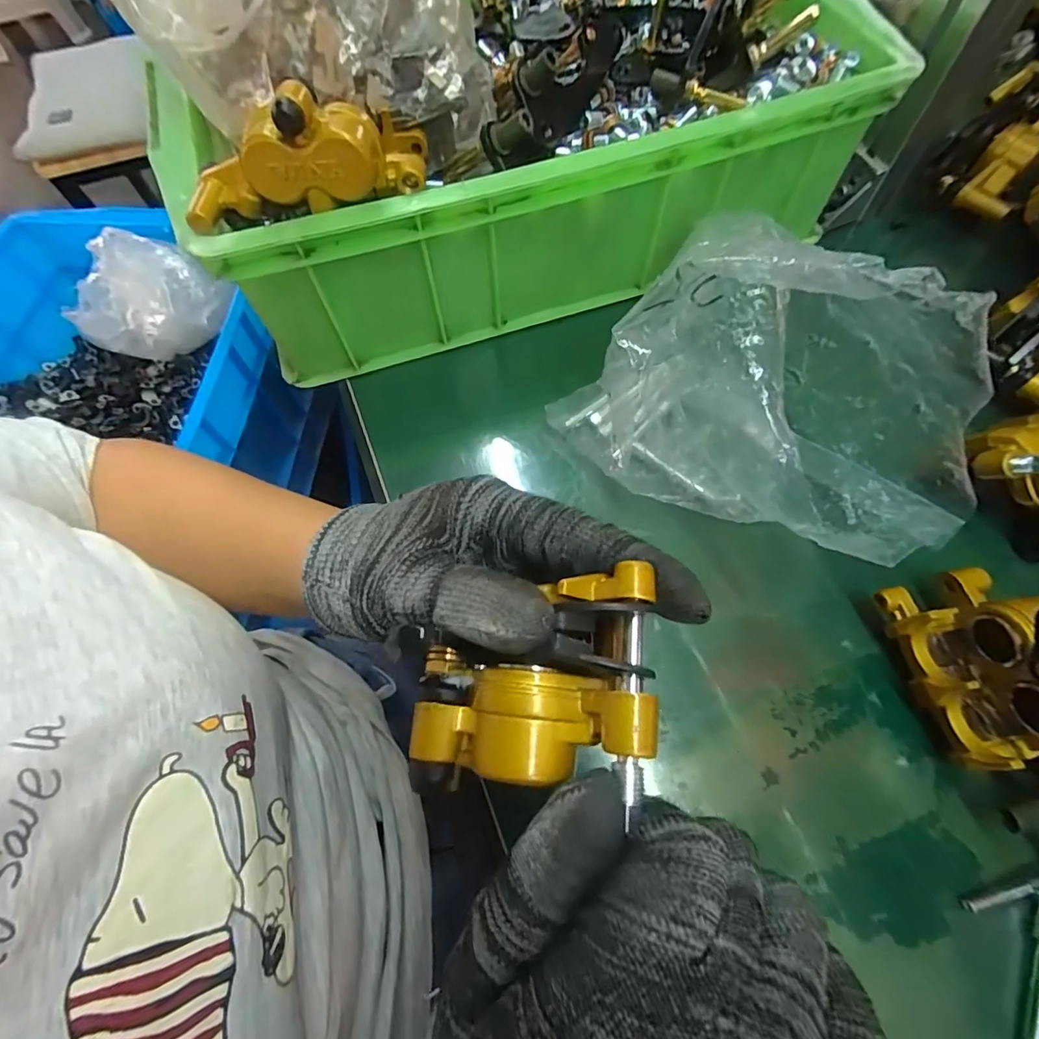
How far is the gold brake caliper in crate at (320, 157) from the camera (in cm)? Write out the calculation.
Edges: (187, 209), (427, 162)
Actual size ≈ 11.7 cm
Size in the image = √((427 − 187)² + (209 − 162)²) = 245 px
Focal length ≈ 510 px
Depth = focal length × actual size / size in the image = 510 × 11.7 / 245 = 24.4 cm
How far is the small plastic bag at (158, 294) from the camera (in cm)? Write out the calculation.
Edges: (81, 280), (221, 327)
Actual size ≈ 19.7 cm
Size in the image = √((221 − 81)² + (327 − 280)²) = 148 px
Depth = focal length × actual size / size in the image = 510 × 19.7 / 148 = 67.9 cm
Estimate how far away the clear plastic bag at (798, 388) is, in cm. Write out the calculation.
Edges: (547, 408), (960, 529)
Actual size ≈ 21.6 cm
Size in the image = √((960 − 547)² + (529 − 408)²) = 430 px
Depth = focal length × actual size / size in the image = 510 × 21.6 / 430 = 25.6 cm
